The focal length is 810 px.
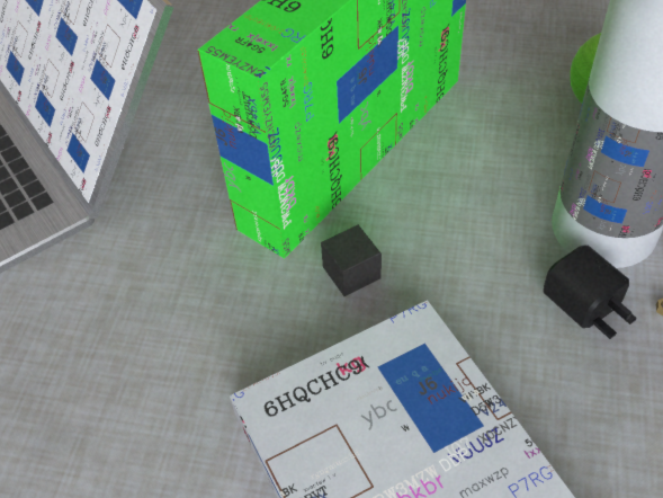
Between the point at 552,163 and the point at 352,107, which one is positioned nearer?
the point at 352,107

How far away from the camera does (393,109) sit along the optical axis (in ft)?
2.403

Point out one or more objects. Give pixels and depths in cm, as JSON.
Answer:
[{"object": "charger", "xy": [588, 288], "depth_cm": 61.6}, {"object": "box", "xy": [324, 92], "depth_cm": 61.9}, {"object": "cube", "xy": [351, 260], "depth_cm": 64.7}]

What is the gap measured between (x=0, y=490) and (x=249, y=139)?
31.3 cm

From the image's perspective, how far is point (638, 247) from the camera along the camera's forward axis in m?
0.657

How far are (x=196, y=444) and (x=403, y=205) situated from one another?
11.01 inches

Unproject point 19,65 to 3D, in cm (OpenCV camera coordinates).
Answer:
(-31.0, -18.2, 79.8)

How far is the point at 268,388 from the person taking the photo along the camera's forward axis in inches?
23.14

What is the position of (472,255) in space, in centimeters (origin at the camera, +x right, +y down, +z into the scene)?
(12.0, 0.5, 69.0)

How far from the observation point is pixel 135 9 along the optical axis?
2.140ft

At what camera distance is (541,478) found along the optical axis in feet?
1.766

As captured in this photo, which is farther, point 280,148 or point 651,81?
point 280,148

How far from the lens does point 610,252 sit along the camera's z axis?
0.660 metres

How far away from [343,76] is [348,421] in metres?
0.263

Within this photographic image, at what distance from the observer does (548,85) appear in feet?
2.678

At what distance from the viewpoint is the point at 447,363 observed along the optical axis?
23.39 inches

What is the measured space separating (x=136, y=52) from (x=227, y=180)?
127 millimetres
